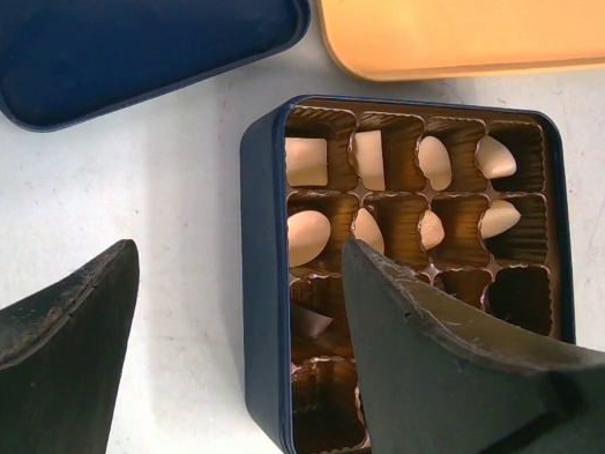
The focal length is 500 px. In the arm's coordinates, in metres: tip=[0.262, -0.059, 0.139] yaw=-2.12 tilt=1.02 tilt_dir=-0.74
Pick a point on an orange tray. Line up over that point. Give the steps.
Orange tray: pixel (421, 21)
Going straight down, the gripper lands at: (171, 245)
Error right in the picture ≈ 0.170 m
Error up in the picture ≈ 0.151 m
Picture right, in the arm's axes = (cos(yaw), sin(yaw)) = (cos(-2.12), sin(-2.12)) = (-0.522, -0.853)
Picture up, in the arm's axes = (-sin(yaw), cos(yaw)) = (0.853, -0.522)
Move = error right × picture right + error up × picture up = 0.170 × (-0.522, -0.853) + 0.151 × (0.853, -0.522) = (0.040, -0.224) m
New position = tip + move = (0.262, -0.059) + (0.040, -0.224) = (0.302, -0.283) m
Length of the move = √(0.040² + (-0.224)²) = 0.228 m
Already lined up (within 0.02 m)? 0.228 ≥ 0.02, so no
